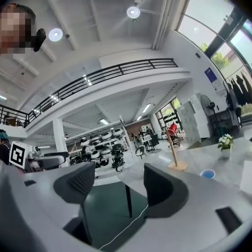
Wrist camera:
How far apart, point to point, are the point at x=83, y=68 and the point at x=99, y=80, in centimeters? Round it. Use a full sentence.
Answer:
From the point at x=83, y=68 to the point at x=99, y=80 it is 195cm.
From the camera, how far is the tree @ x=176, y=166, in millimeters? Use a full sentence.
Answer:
The estimated depth of the tree @ x=176, y=166 from the camera is 495mm.
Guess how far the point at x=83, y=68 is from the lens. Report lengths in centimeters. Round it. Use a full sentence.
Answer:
Relative to the camera, the point at x=83, y=68 sits at a depth of 295cm.
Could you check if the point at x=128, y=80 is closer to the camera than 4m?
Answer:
yes
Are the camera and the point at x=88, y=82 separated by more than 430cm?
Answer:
no
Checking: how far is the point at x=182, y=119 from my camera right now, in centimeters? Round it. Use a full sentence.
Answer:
The estimated depth of the point at x=182, y=119 from the camera is 319cm.
